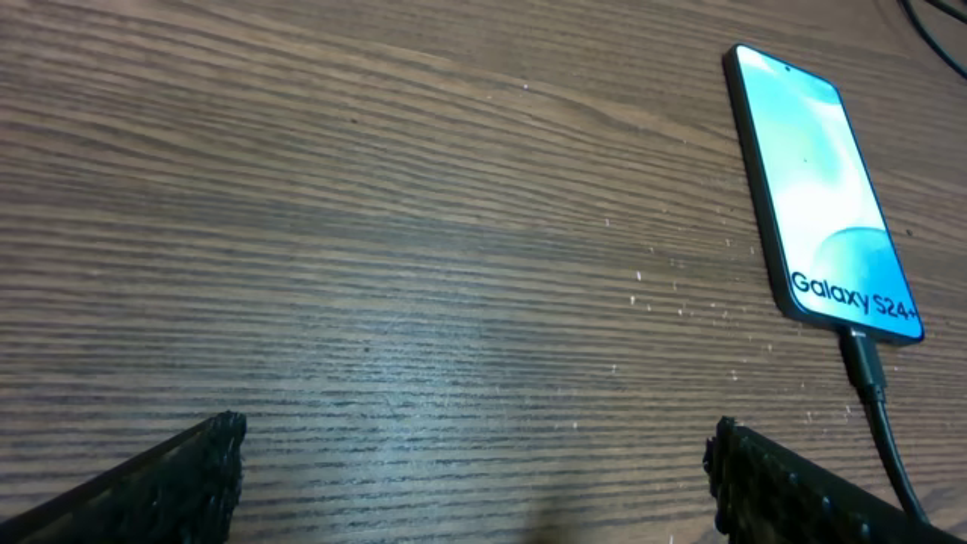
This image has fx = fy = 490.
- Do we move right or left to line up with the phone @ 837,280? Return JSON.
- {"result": "right"}
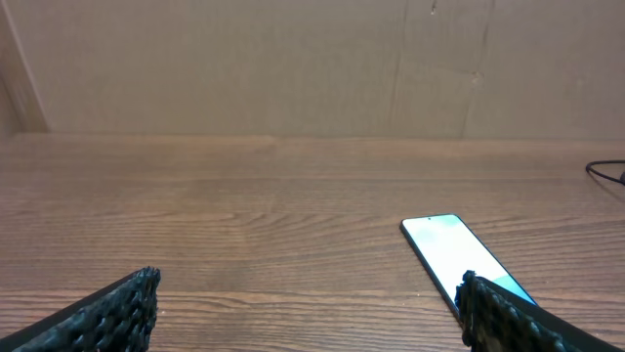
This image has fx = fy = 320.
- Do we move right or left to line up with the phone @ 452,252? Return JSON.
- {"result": "right"}
